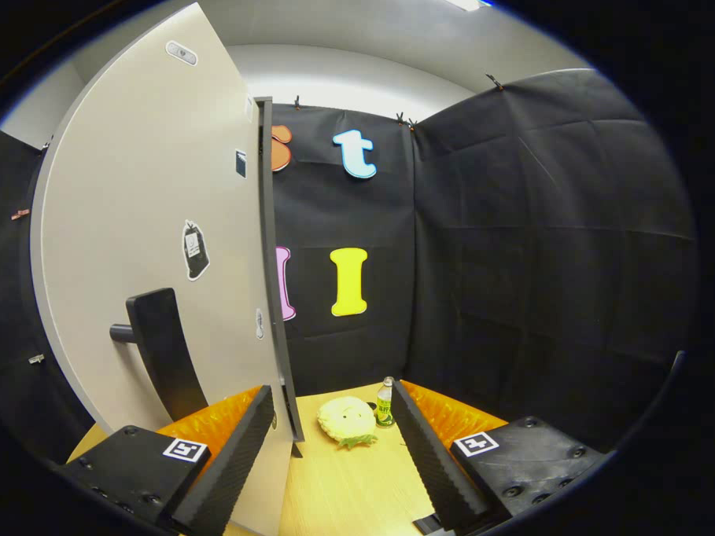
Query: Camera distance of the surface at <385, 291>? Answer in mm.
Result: 1064 millimetres.
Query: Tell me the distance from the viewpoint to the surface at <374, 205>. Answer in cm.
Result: 102.2 centimetres.
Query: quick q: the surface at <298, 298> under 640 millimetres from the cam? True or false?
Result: False.
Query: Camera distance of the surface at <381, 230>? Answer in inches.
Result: 40.9 inches.
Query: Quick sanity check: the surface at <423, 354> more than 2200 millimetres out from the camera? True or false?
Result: False.
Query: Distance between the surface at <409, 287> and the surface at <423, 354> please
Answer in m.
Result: 0.353 metres.
